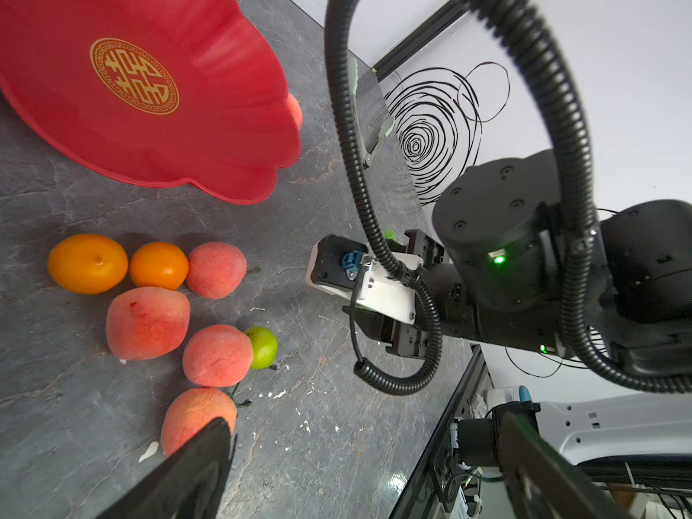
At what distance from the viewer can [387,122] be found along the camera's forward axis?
2.133 feet

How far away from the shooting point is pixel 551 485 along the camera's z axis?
0.065 m

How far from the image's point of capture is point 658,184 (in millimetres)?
507

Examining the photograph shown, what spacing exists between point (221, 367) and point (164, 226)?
11.2cm

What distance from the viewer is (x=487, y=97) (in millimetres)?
658

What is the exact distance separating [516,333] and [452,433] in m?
0.348

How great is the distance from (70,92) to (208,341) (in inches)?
7.27

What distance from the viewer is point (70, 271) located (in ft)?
0.538

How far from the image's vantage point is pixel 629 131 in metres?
0.523

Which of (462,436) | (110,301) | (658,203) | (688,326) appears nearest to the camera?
(688,326)

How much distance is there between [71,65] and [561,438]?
579 millimetres

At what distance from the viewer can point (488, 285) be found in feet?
0.513

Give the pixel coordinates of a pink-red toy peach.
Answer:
[197,418]

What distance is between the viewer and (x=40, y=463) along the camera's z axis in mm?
152

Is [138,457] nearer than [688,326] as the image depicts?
No

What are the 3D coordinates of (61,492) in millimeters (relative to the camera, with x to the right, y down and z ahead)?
(-141, 109, 154)

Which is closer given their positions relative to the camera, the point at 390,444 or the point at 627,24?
the point at 390,444

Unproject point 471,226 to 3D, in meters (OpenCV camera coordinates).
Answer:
(0.063, -0.016, 0.142)
